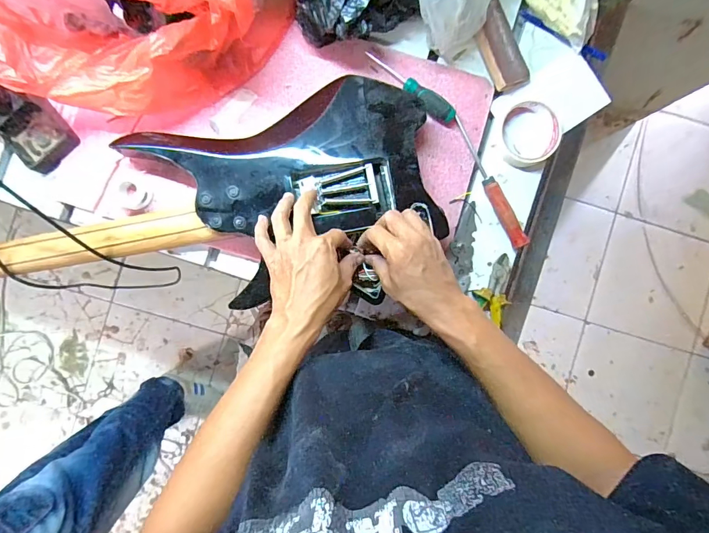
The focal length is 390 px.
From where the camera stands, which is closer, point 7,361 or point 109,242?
point 109,242

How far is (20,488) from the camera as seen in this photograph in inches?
26.08

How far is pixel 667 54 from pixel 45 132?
1.336m

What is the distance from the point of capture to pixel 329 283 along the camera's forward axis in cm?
40.8

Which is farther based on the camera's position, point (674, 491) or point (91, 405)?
point (91, 405)

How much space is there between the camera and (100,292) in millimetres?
1290

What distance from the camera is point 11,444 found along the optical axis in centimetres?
123.5

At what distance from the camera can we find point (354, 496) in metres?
0.243

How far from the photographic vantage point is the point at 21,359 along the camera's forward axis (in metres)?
1.260

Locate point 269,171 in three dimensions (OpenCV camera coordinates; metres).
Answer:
(-0.105, -0.117, 0.480)

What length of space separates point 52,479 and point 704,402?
188.0cm

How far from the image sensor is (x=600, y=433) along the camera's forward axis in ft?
1.234

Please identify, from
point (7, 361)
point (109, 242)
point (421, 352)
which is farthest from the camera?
point (7, 361)

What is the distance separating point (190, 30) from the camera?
16.41 inches

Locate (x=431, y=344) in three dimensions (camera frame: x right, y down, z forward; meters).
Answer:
(0.096, 0.096, 0.479)

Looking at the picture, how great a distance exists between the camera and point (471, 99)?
1.773ft

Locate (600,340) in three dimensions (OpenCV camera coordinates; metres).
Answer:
(0.845, 0.255, 1.338)

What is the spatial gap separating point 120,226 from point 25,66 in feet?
0.735

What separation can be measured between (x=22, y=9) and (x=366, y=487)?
0.704 meters

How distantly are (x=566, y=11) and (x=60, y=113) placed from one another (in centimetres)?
68.6

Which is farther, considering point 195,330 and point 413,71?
point 195,330

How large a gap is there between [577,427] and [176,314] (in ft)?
4.029

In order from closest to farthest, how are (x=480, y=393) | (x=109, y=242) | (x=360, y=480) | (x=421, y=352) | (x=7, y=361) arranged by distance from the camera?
(x=360, y=480) < (x=480, y=393) < (x=421, y=352) < (x=109, y=242) < (x=7, y=361)
